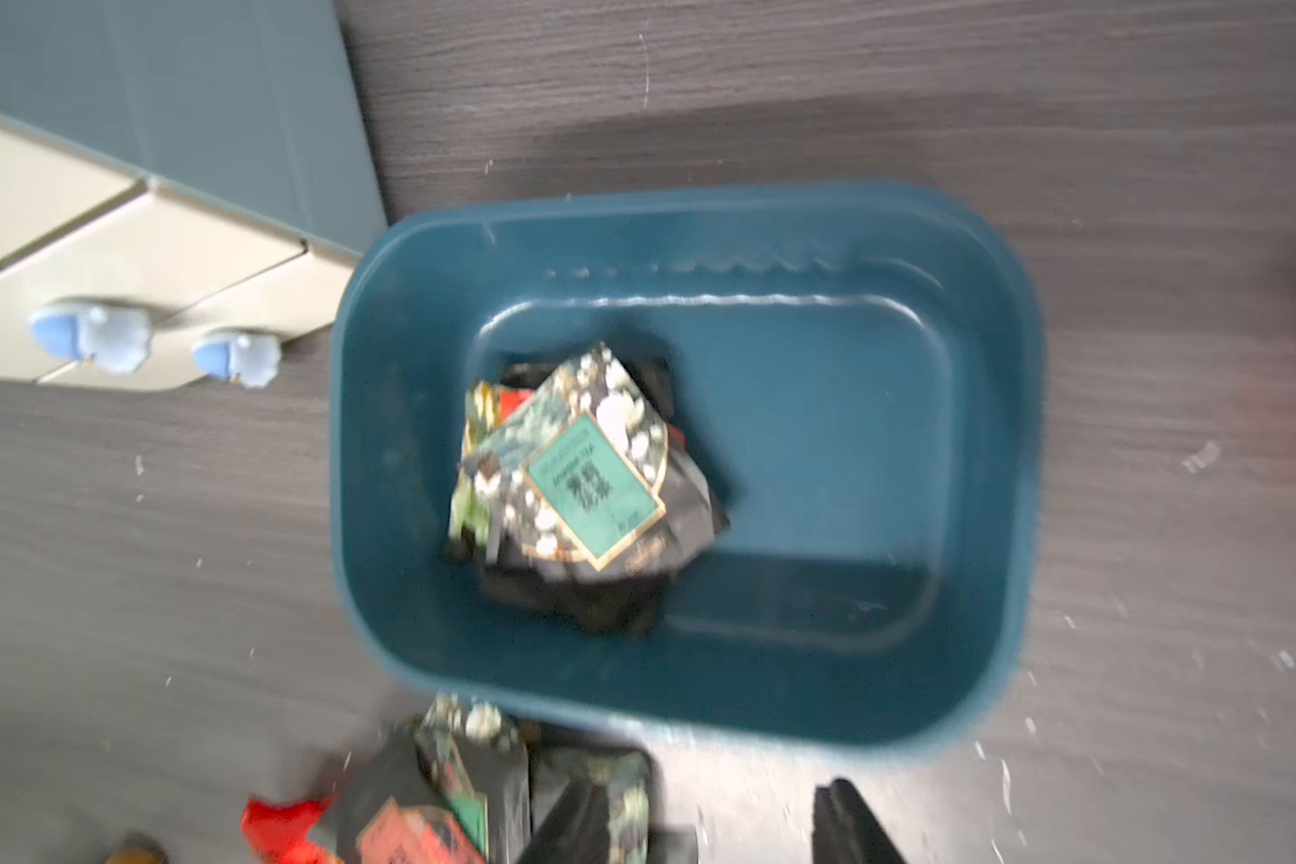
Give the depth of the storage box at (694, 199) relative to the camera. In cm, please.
Maybe 18.3 centimetres.
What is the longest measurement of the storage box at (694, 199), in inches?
I'd put the storage box at (694, 199) at 9.7 inches.
